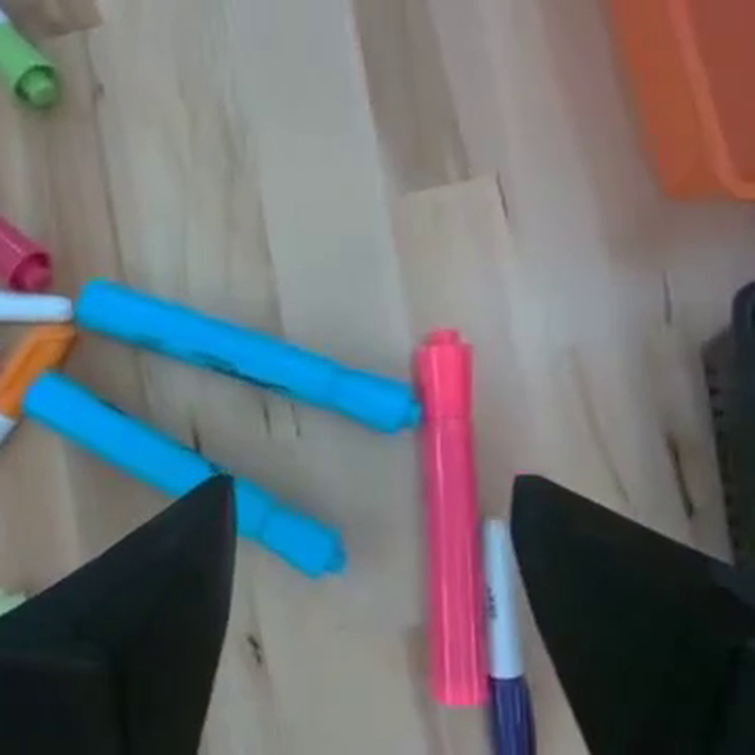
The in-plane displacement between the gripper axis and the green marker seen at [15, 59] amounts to 11 centimetres to the left and 8 centimetres up.
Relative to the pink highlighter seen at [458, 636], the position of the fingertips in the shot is higher.
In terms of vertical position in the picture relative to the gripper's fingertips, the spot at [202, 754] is further down.
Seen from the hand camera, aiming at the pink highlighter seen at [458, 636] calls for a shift down.
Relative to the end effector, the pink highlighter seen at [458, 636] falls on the right.
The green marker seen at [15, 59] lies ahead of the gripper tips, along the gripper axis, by 16 centimetres.
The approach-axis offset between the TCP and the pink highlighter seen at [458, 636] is 8 centimetres.
